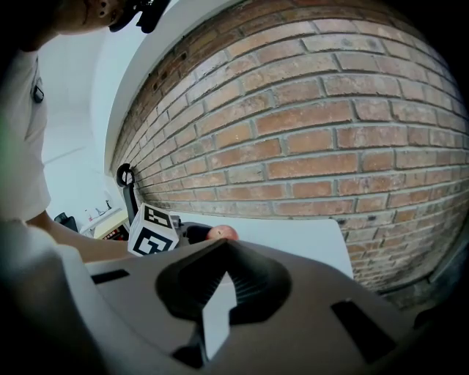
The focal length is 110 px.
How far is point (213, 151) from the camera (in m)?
0.334
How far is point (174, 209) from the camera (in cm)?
60.8
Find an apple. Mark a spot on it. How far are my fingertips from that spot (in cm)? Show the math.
Where the fingertips would meet: at (225, 239), depth ≈ 10.7 cm
Apple: at (223, 232), depth ≈ 23.7 cm
Ahead = object depth - fingertip depth = 23.7 - 10.7 = 13.0 cm
Right of the fingertips ≈ -1.4 cm
Down from the fingertips ≈ 4.9 cm
Straight-line distance = sqrt(ahead^2 + right^2 + down^2) = sqrt(13.0^2 + (-1.4)^2 + 4.9^2) = 14.0 cm
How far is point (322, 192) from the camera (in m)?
0.236
